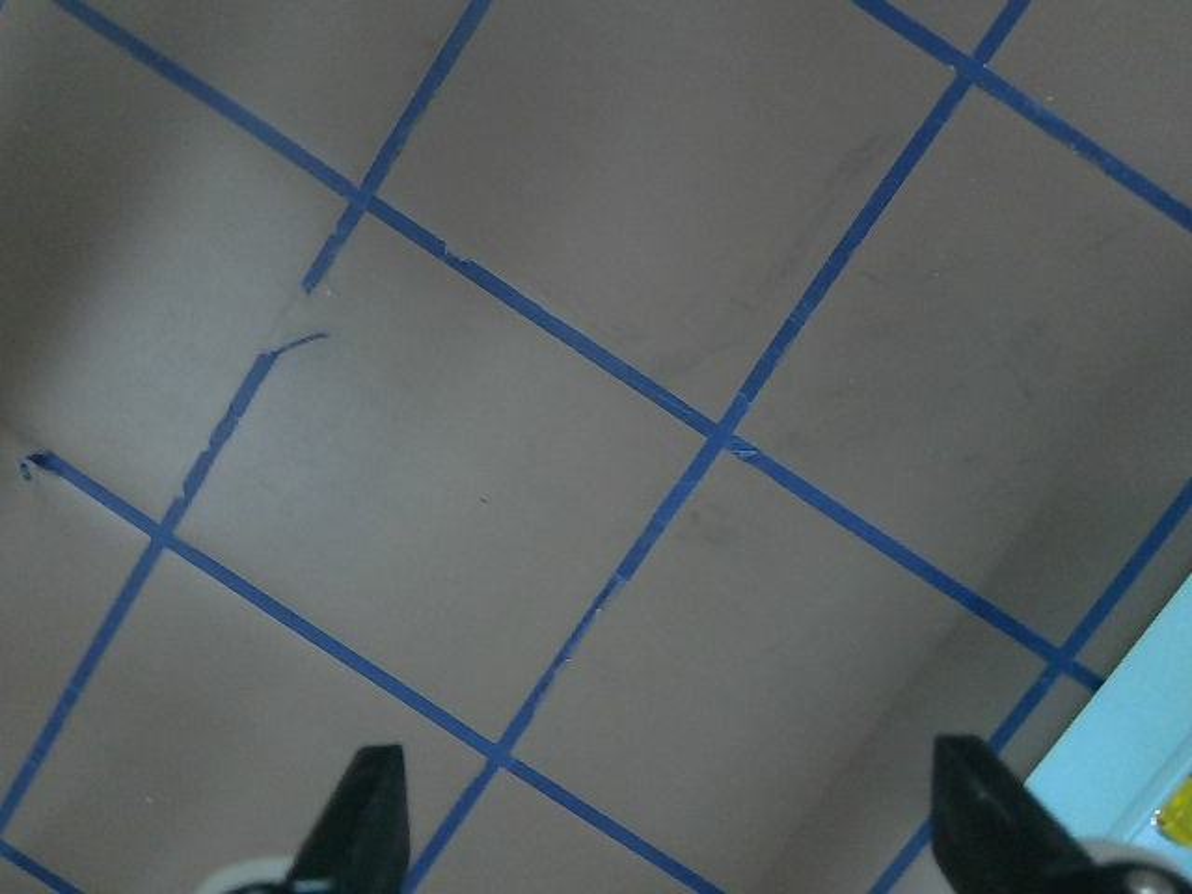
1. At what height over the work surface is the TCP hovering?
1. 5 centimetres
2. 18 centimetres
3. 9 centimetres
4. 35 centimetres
4
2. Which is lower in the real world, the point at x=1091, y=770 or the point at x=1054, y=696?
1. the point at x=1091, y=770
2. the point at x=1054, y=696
2
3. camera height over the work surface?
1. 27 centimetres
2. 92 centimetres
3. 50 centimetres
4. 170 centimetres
3
